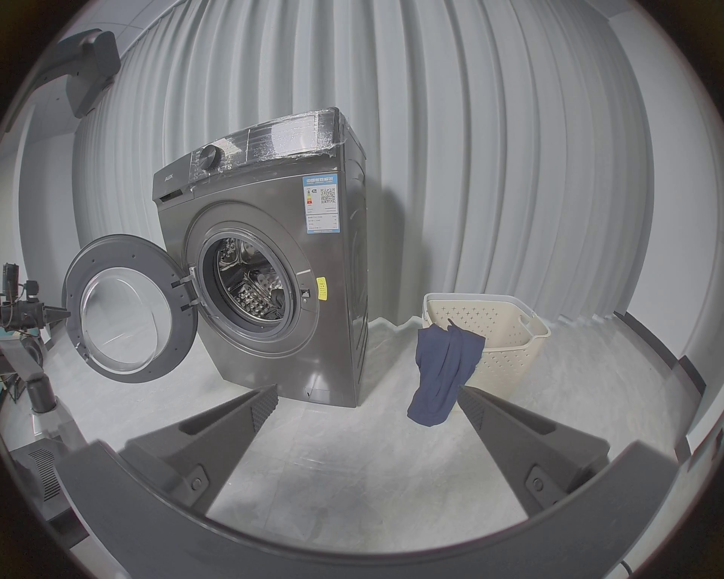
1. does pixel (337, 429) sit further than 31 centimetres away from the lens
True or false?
True
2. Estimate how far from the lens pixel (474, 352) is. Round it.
41 centimetres
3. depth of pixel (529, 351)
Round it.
44 centimetres
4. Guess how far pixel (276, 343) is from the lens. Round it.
53 centimetres
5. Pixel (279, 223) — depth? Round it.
37 centimetres
